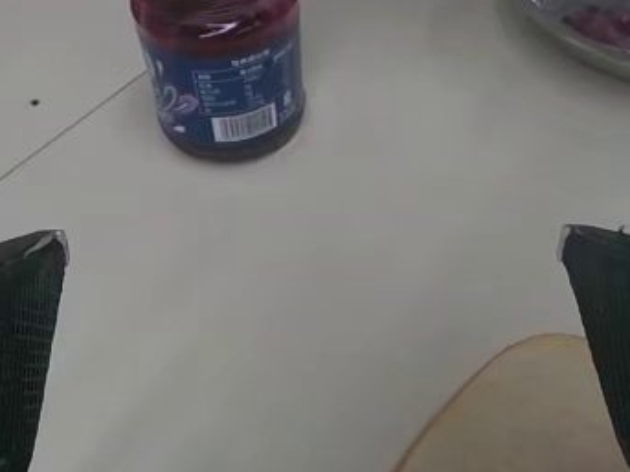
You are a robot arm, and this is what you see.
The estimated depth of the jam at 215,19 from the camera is 0.222 metres.
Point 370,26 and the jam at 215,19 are 0.113 metres apart.
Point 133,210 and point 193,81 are 0.055 metres apart.
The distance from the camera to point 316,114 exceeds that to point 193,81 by 0.049 metres.
